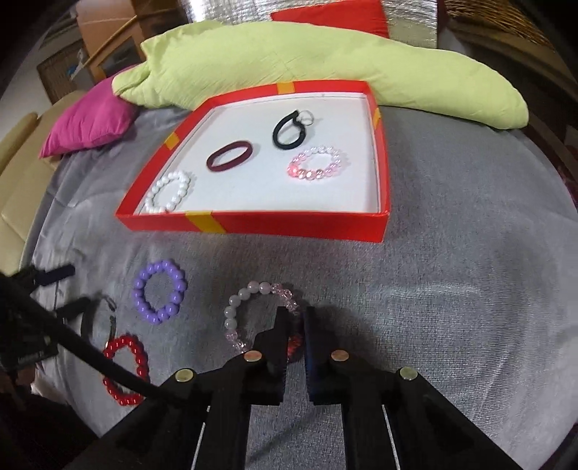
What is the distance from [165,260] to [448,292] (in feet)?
0.691

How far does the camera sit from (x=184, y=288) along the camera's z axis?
0.483ft

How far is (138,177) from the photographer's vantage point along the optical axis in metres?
0.211

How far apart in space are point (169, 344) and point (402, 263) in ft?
0.564

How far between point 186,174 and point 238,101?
18.3cm

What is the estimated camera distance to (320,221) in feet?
0.443

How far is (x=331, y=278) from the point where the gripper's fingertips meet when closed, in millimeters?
33

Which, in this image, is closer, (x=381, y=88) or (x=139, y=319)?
(x=139, y=319)

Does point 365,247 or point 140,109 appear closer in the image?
point 365,247

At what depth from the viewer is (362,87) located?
244 millimetres

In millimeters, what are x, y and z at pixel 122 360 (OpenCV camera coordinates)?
(-145, 90, 130)

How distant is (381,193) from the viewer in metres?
0.147

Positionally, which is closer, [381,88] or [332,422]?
[332,422]

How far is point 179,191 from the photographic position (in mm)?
201

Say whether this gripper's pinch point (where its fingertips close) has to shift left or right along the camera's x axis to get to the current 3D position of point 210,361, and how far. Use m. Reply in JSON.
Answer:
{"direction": "left", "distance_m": 0.054}

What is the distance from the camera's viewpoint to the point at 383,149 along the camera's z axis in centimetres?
14.7

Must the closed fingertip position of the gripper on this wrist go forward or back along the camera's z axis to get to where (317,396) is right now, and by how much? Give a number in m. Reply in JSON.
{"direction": "back", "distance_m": 0.068}

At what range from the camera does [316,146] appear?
0.662ft

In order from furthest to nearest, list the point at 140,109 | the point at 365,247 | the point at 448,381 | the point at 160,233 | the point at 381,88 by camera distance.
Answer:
the point at 140,109 → the point at 381,88 → the point at 160,233 → the point at 365,247 → the point at 448,381

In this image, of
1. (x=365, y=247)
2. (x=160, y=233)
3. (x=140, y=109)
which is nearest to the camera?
(x=365, y=247)

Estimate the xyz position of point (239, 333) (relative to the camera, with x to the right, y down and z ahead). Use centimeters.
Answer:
(-3.3, 4.9, 12.9)

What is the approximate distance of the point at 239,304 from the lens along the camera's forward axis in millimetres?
138

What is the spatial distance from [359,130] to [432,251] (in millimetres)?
156

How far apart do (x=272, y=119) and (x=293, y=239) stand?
19.3cm

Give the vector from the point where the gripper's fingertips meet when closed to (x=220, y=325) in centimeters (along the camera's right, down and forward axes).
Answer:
(-4.8, 0.9, 0.5)

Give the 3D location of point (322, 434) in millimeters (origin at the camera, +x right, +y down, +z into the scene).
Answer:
(16, 101, 93)

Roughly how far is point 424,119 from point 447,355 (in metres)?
0.295
